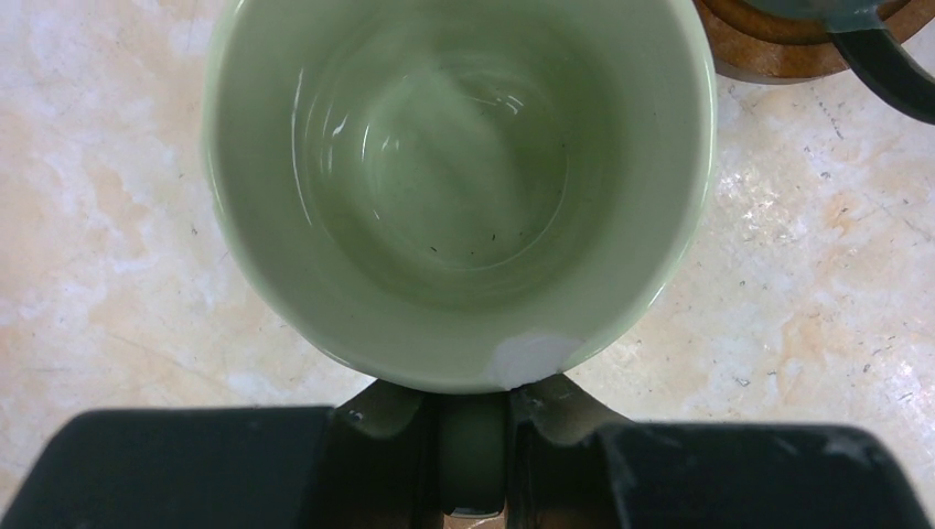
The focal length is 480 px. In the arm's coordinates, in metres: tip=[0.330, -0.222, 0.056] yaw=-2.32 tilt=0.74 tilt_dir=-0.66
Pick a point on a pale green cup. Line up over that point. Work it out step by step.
Pale green cup: at (459, 146)
Going straight down, the gripper lands at: (475, 326)
Error right in the picture ≈ -0.007 m
Error up in the picture ≈ 0.058 m
Picture right, in the arm's axes = (cos(yaw), sin(yaw)) = (cos(-2.32), sin(-2.32)) = (-0.681, -0.732)
Picture up, in the arm's axes = (-sin(yaw), cos(yaw)) = (0.732, -0.681)
Move = error right * picture right + error up * picture up = -0.007 * (-0.681, -0.732) + 0.058 * (0.732, -0.681) = (0.047, -0.034) m
Target = tip + move = (0.330, -0.222) + (0.047, -0.034) = (0.377, -0.256) m
Distance to move = sqrt(0.047^2 + (-0.034)^2) = 0.058 m
Lined up already (within 0.02 m)? 0.058 >= 0.02, so no
